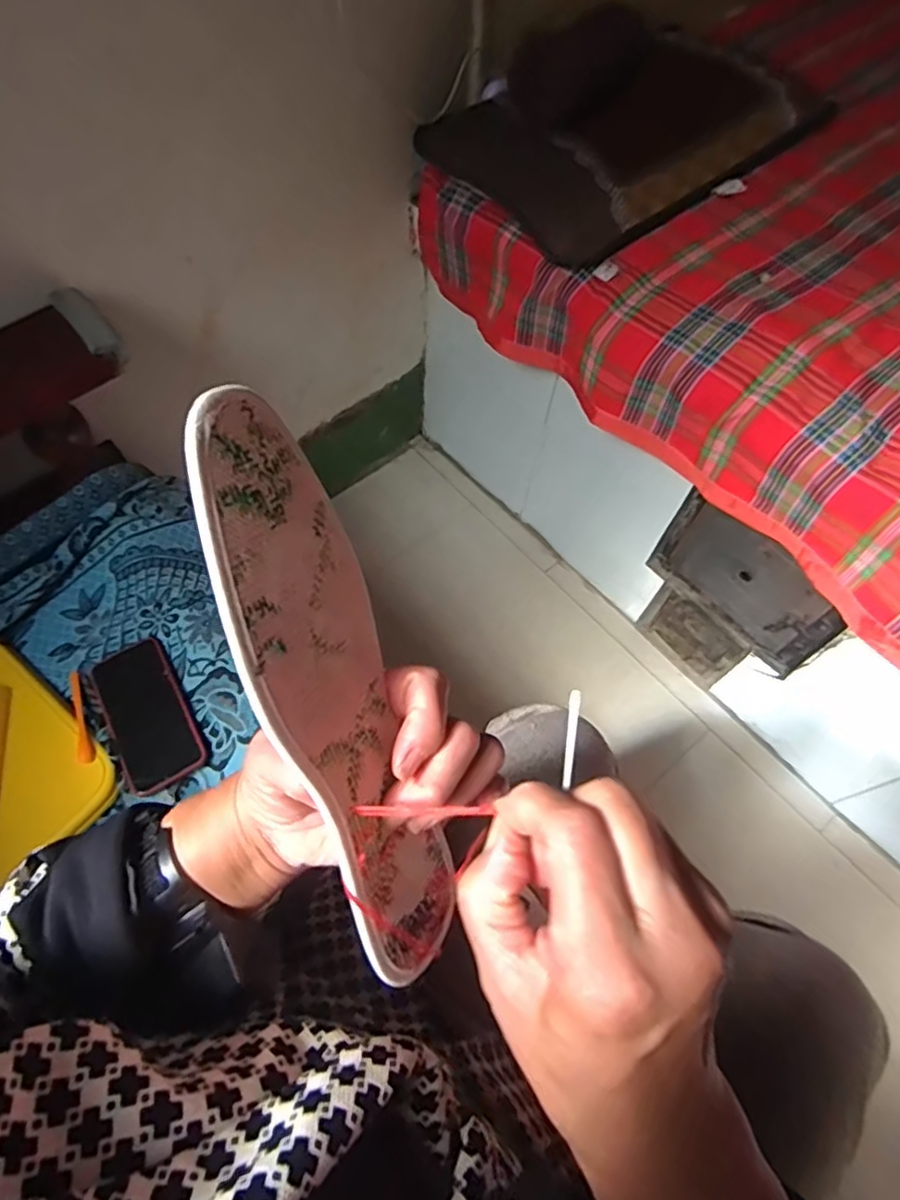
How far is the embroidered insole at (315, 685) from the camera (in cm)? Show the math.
Edges: (221, 386), (418, 977)
True size parallel to the image plane ≈ 23.1 cm
Size in the image = √((418 − 221)² + (977 − 386)²) = 623 px
Focal length ≈ 630 px
Distance from the camera = focal length × true size / size in the image = 630 × 23.1 / 623 = 23.4 cm
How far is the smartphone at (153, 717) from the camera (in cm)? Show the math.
Edges: (116, 653), (172, 785)
True size parallel to the image plane ≈ 15.0 cm
Size in the image = √((172 − 116)² + (785 − 653)²) = 143 px
Distance from the camera = focal length × true size / size in the image = 630 × 15.0 / 143 = 66.1 cm
